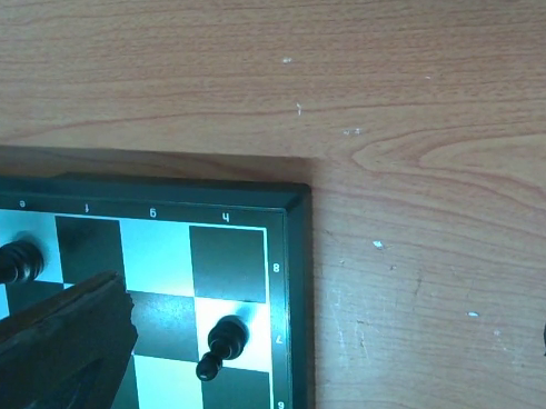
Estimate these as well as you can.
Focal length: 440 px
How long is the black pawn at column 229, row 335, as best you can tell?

2.5 centimetres

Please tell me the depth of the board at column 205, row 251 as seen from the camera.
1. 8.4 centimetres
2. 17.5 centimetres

2

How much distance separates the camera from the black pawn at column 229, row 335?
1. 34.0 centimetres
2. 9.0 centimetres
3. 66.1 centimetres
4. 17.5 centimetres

4

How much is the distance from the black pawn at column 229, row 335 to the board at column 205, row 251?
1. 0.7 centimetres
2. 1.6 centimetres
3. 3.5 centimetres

3

